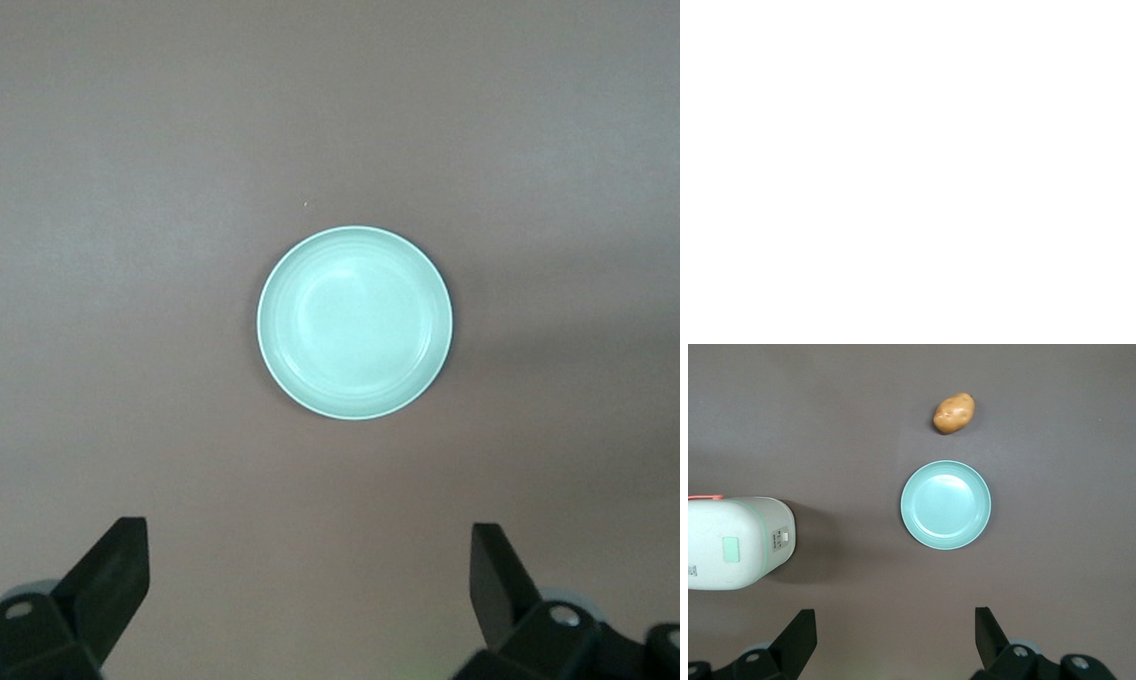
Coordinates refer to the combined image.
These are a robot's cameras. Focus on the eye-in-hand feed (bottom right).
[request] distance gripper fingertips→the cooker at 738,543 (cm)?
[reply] 41.8 centimeters
